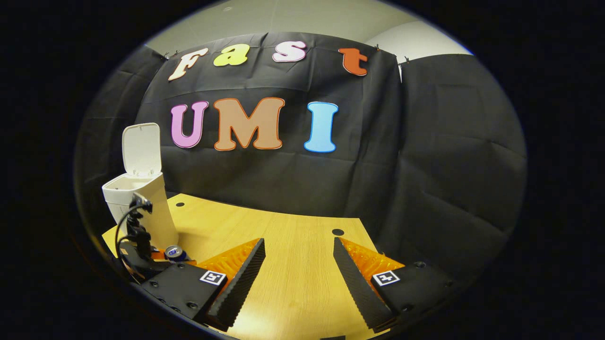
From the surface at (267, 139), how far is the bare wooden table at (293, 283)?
I'd say 67.9 centimeters.
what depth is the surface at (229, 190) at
The depth is 79.3 centimeters.
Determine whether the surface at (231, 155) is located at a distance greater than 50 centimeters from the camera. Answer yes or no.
yes
